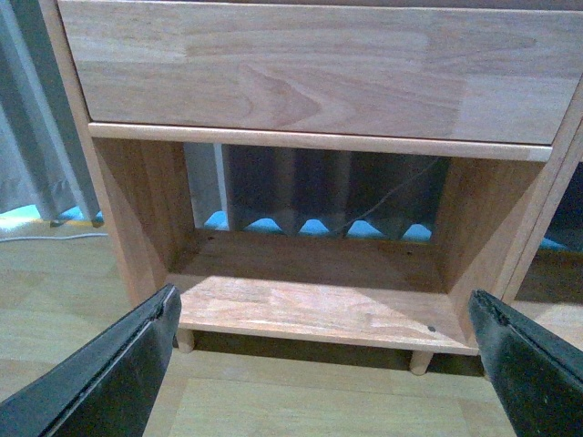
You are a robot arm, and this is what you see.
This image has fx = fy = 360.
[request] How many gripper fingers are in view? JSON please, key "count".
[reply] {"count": 2}
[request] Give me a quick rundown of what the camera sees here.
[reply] A light wooden unit with an open shelf space stands on a pale wood-look floor. Grey and dark curtain-like material hangs behind it, with patches of blue showing along the bottom. Two dark gripper fingers poke in from the lower corners.
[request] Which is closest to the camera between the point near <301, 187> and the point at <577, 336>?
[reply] the point at <577, 336>
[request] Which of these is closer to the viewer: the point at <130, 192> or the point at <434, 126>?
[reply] the point at <434, 126>
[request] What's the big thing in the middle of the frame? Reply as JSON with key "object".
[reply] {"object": "wooden shelf unit"}
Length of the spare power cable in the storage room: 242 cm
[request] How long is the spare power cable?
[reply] 242 cm
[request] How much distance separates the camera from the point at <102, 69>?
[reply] about 40.0 cm
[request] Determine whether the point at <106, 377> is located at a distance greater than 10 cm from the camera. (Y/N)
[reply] N
